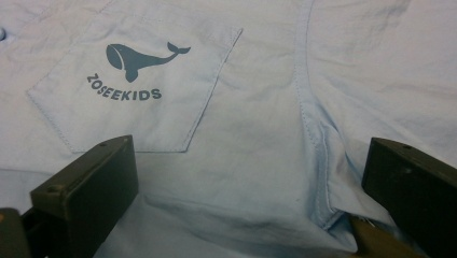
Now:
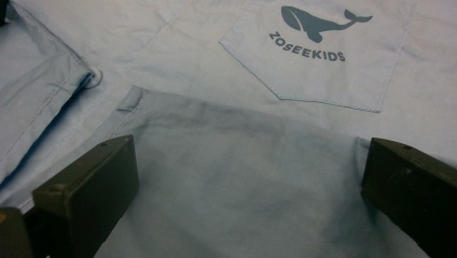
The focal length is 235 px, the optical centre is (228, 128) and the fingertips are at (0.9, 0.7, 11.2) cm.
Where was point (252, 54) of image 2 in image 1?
[62, 102]
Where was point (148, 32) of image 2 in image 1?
out of view
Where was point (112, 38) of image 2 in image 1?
out of view
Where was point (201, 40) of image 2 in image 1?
[6, 92]
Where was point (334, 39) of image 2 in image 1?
[151, 75]
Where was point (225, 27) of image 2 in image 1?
[40, 75]
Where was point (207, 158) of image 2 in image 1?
out of view
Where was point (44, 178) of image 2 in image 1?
out of view
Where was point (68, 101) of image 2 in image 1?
out of view
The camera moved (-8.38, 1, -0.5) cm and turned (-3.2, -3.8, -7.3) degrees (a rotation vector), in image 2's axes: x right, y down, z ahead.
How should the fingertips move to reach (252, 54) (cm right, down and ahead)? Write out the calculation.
Match in image 1: (62, 102)
Lens distortion: small
Corrected for the turn = (62, 102) rotated by (3.2, 3.8, 7.3) degrees = (88, 71)
Disparity in x = 88 - 252 = -164 px
Pixels from centre = 88 - 228 = -140 px
Depth = (focal length * move right - pixels from centre * move ahead) / disparity = (235 * (-8.38) - (-140) * (-0.5)) / (-164) = (-1969.3 - 70) / (-164) = -2039.3 / (-164) = 12.4 cm
Right of the camera = (x - centre x) * depth / focal length = (252 - 228) * 12.4 / 235 = 1.3 cm
Down from the camera = (y - centre y) * depth / focal length = (54 - 128) * 12.4 / 235 = -3.9 cm
Offset = (right, down, depth) - fingertips = (1.3, -3.9, 12.4) - (0.9, 0.7, 11.2) = (0.4, -4.6, 1.2) cm
Is that point where the fingertips would close? no
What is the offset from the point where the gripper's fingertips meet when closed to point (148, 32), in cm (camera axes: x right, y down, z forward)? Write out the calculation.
Match in image 1: out of view, so can't triangulate
Estimated depth ~ 12.8 cm
Right of the camera = (x - centre x) * depth / focal length = (148 - 228) * 12.8 / 235 = -4.4 cm
Down from the camera = (y - centre y) * depth / focal length = (32 - 128) * 12.8 / 235 = -5.2 cm
Offset = (right, down, depth) - fingertips = (-4.4, -5.2, 12.8) - (0.9, 0.7, 11.2) = (-5.3, -5.9, 1.6) cm
Is that point where the fingertips would close? no
